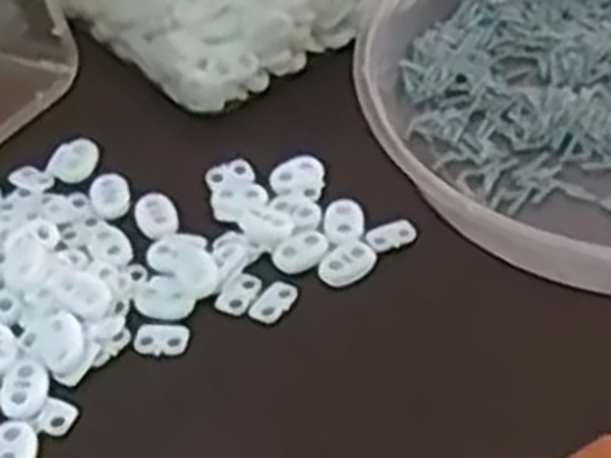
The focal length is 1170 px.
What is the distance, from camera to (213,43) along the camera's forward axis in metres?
0.51

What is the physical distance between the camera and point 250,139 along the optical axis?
49.8cm

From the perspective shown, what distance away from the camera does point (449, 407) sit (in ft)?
1.24

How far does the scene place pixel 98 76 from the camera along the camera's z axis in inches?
21.07

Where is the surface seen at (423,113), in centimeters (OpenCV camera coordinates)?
(5.0, -4.9, 49.3)

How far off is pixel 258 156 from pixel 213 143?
2.2 centimetres

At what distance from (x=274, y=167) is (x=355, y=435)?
5.36 inches

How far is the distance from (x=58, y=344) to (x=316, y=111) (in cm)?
15.9

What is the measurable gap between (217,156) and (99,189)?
51 millimetres

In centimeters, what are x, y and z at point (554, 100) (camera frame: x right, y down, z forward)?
(10.6, -5.5, 49.1)

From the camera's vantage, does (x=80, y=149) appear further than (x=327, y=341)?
Yes

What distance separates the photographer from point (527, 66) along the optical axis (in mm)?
512

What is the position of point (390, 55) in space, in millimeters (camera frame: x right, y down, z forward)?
(38, -77, 515)

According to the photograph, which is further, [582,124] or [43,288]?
[582,124]

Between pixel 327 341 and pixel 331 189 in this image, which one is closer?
pixel 327 341

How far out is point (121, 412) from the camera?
40.0 cm

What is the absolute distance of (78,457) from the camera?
0.39 m

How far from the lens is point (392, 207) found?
0.45 m

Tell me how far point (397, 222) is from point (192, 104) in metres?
0.11

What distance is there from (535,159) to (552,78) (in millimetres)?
52

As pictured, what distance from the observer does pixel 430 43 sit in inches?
20.53
